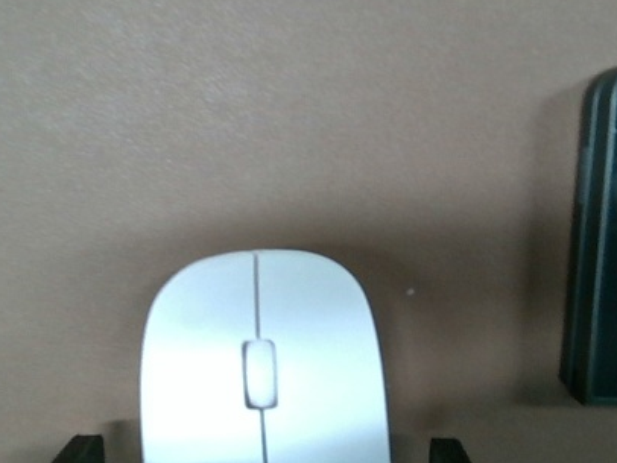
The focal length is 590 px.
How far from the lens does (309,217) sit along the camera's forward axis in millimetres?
150

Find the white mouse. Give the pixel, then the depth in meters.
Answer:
(266, 425), 0.134 meters

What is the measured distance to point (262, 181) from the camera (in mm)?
149

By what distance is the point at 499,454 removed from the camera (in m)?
0.16

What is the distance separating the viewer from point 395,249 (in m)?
0.15

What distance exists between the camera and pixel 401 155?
14.8 centimetres

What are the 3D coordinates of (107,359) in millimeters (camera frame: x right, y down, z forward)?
(-53, 34, 154)

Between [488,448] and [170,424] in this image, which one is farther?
[488,448]

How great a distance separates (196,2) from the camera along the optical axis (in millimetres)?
144

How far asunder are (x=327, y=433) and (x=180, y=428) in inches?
1.33

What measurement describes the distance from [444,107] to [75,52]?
0.304 ft

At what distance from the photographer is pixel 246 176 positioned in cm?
14.9

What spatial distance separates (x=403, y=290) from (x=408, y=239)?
0.01 m

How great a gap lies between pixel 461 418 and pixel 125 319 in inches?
3.65

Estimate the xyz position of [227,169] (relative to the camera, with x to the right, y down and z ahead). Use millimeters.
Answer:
(-21, -16, 149)

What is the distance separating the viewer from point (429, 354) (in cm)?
15.5
